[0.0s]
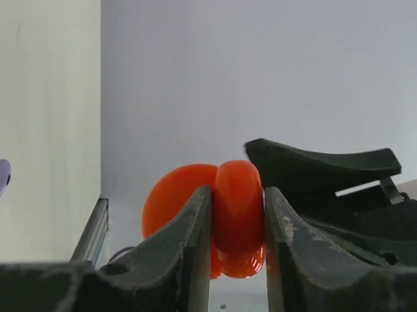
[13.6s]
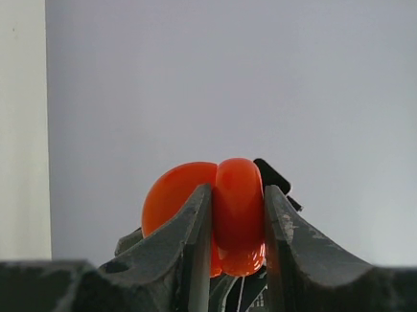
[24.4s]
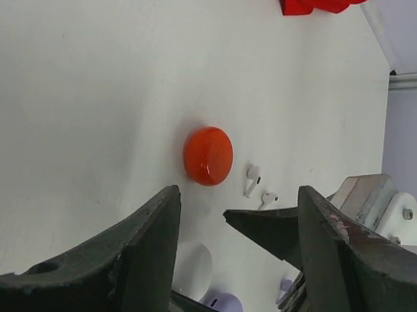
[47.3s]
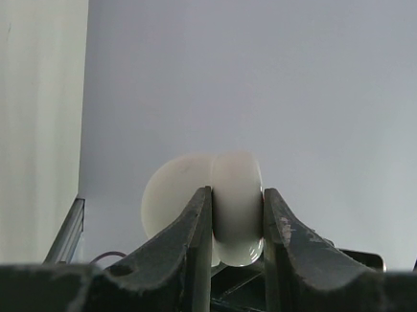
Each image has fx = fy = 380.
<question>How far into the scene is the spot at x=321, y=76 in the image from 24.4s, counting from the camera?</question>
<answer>52.4 cm</answer>
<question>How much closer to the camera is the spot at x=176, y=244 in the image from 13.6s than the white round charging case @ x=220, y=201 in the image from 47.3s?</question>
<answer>4.4 cm</answer>
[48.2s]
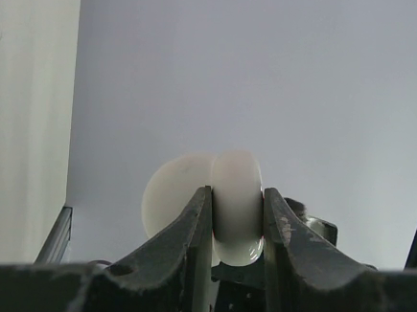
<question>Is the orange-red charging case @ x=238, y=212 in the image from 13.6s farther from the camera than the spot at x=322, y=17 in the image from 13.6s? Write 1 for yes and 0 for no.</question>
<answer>0</answer>
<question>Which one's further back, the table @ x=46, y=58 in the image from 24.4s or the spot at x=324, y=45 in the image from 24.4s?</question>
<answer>The spot at x=324, y=45 in the image from 24.4s</answer>
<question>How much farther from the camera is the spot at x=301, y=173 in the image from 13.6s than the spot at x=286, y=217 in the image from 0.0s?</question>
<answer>76.5 cm</answer>
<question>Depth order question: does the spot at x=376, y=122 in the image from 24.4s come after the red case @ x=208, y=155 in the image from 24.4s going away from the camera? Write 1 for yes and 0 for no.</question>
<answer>1</answer>
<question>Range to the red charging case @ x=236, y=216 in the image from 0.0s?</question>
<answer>13.9 cm</answer>
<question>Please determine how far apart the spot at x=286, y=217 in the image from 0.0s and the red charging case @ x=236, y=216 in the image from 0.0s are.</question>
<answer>3.4 cm</answer>
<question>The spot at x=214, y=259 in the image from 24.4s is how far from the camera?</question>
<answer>34.0 cm</answer>
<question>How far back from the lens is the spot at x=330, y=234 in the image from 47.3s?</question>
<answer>94.8 cm</answer>
